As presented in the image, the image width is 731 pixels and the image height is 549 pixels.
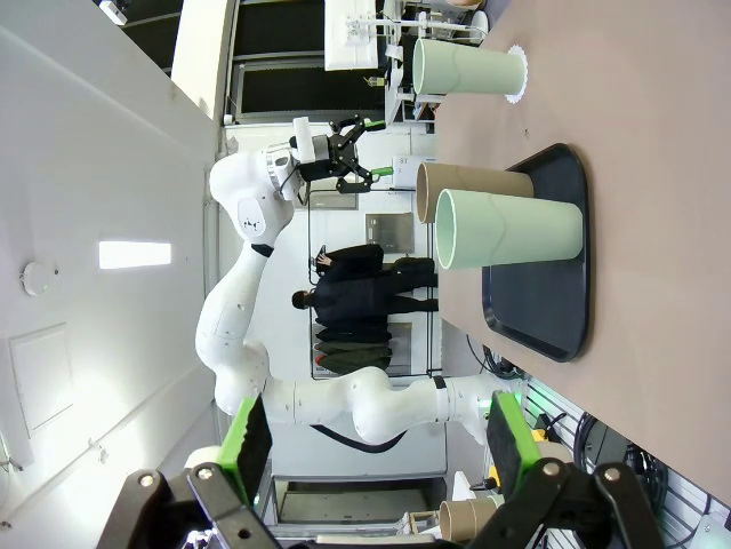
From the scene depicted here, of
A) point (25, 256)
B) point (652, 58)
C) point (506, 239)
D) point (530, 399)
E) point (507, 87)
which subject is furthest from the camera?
point (25, 256)

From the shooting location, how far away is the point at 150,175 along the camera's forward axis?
293.9cm

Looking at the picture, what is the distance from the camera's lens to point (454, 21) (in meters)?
2.681

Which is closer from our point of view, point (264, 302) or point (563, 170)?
point (563, 170)

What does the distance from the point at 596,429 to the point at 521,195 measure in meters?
0.390

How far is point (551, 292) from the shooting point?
50.0 cm

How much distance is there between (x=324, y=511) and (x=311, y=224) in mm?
3382

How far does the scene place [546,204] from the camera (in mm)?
423

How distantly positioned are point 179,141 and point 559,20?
3.813 metres

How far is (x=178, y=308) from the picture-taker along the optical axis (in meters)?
3.526

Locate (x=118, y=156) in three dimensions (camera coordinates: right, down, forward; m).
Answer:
(-1.735, -0.906, 2.432)

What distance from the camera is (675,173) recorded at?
0.266 m

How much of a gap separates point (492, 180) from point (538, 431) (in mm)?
530

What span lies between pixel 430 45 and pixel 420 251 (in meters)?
4.042

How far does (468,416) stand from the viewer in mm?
939

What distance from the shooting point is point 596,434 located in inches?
22.49

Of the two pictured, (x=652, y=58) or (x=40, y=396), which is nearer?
(x=652, y=58)

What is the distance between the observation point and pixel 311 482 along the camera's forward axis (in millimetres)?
4885

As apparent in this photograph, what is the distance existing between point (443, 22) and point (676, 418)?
3077 millimetres

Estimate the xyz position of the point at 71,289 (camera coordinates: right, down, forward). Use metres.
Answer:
(-1.679, 0.020, 1.937)

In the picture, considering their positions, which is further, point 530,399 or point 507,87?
point 530,399

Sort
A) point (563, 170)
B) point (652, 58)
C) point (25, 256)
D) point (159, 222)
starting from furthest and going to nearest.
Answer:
1. point (159, 222)
2. point (25, 256)
3. point (563, 170)
4. point (652, 58)

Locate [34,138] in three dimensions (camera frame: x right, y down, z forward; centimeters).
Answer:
(-170.7, -75.6, 153.6)
